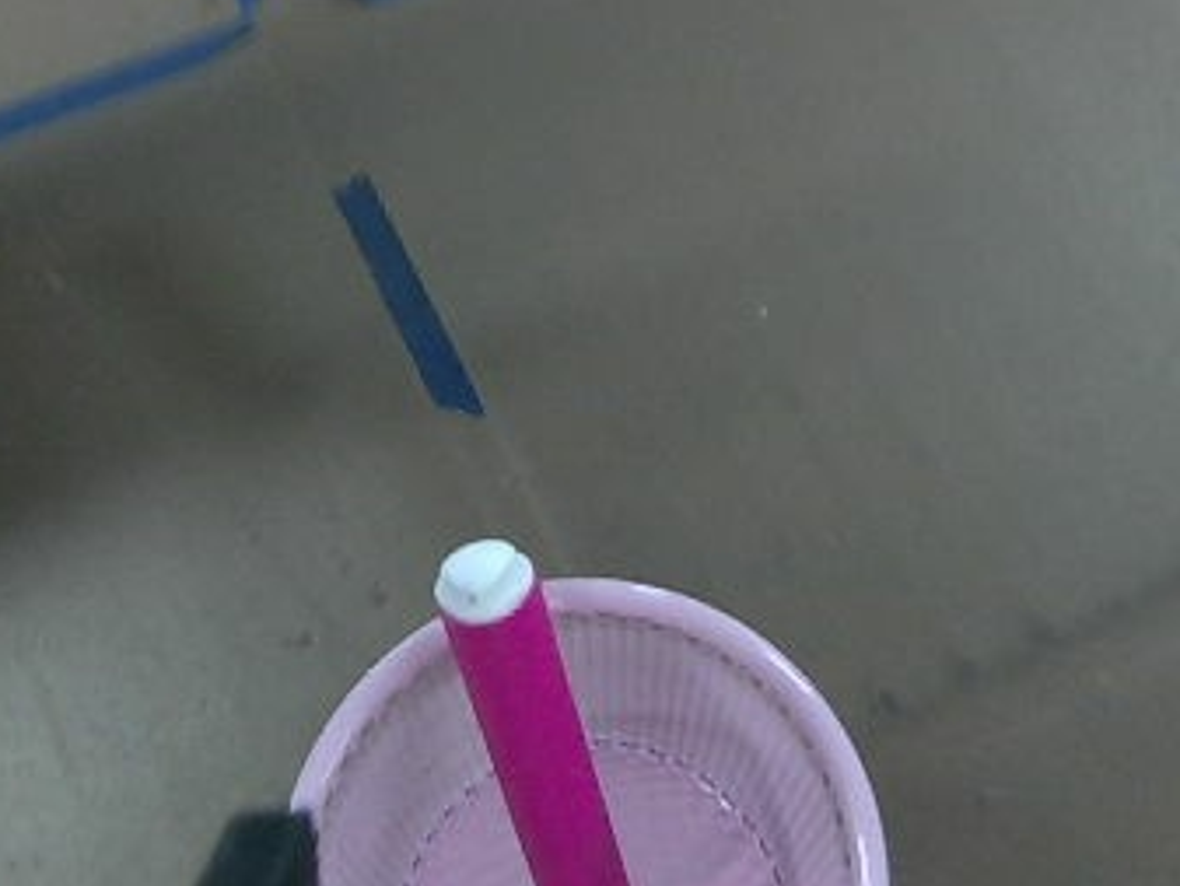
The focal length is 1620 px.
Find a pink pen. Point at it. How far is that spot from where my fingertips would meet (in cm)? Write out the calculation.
Where the fingertips would meet: pixel (757, 870), depth: about 16.0 cm
Pink pen: pixel (491, 590), depth: about 23.9 cm
Ahead = object depth - fingertip depth = 23.9 - 16.0 = 7.9 cm
Right of the fingertips: about -3.4 cm
Down from the fingertips: about -1.2 cm
Total distance = sqrt(ahead^2 + right^2 + down^2) = sqrt(7.9^2 + (-3.4)^2 + (-1.2)^2) = 8.7 cm
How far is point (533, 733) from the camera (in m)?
0.248
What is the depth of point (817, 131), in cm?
41.7
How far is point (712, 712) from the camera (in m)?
0.278
